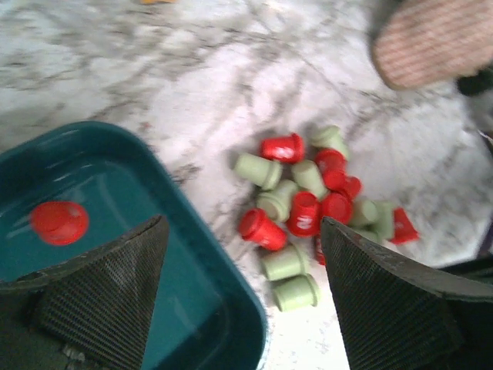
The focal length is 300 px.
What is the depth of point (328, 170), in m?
0.327
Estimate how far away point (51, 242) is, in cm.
24.6
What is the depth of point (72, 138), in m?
0.229
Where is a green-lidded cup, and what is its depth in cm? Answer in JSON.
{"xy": [264, 173], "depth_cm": 31.0}
